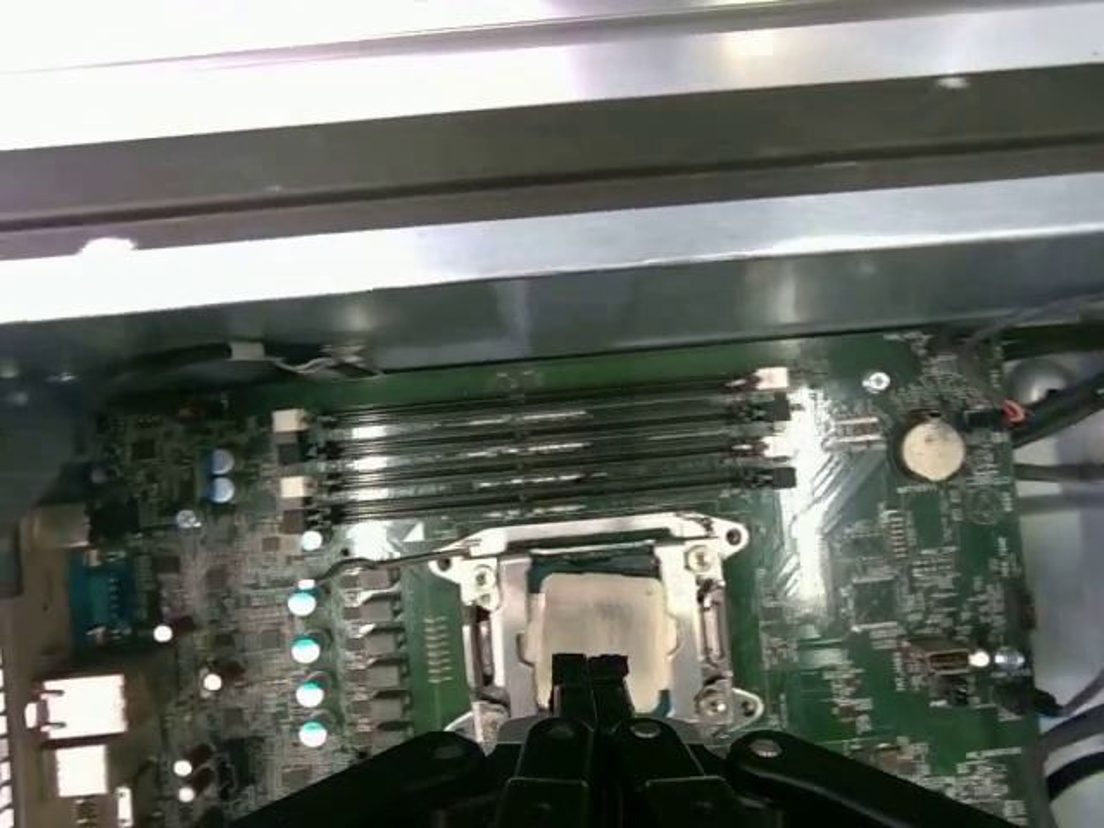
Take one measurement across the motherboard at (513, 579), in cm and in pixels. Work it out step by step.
True size ≈ 30.5 cm
Edges: (58, 581), (1021, 577)
Size in the image = sqrt((1021 - 58)^2 + (581 - 577)^2) = 963 px
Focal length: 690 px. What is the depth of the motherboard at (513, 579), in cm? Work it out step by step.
Depth = focal length * true size / size in the image = 690 * 30.5 / 963 = 21.9 cm
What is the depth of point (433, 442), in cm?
22.1
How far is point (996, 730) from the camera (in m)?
0.222
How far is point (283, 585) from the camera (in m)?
0.221
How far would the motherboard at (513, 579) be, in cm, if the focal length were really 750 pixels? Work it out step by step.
Depth = focal length * true size / size in the image = 750 * 30.5 / 963 = 23.8 cm
